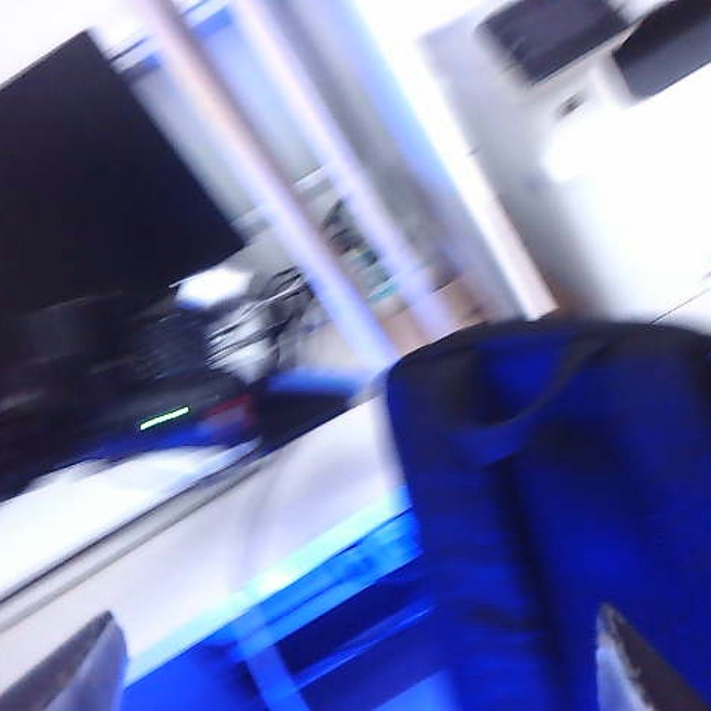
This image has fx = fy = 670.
The backpack at (640, 505) lies roughly 13 in from the fingertips.
